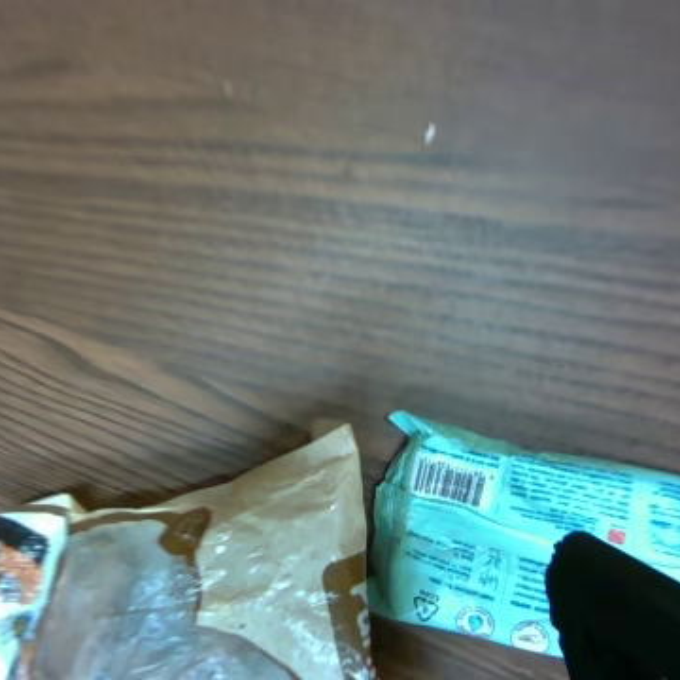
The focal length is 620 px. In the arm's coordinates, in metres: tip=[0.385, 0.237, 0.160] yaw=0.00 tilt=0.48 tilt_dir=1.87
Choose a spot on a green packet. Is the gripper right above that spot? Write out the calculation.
Green packet: pixel (482, 501)
Spot straight below the gripper: (312, 444)
Offset right in the image ≈ 0.061 m
Offset up in the image ≈ -0.020 m
Image right, in the arm's axes = (cos(yaw), sin(yaw)) = (cos(0.00), sin(0.00)) = (1.000, 0.000)
Image up, in the arm's axes = (-sin(yaw), cos(yaw)) = (0.000, 1.000)
Move = offset right * image right + offset up * image up = 0.061 * (1.000, 0.000) + (-0.020) * (0.000, 1.000) = (0.061, -0.020) m
Goal = tip + move = (0.385, 0.237) + (0.061, -0.020) = (0.446, 0.217) m
Length of the move = sqrt(0.061^2 + (-0.020)^2) = 0.064 m
Lined up (within 0.02 m)? 0.064 >= 0.02, so no
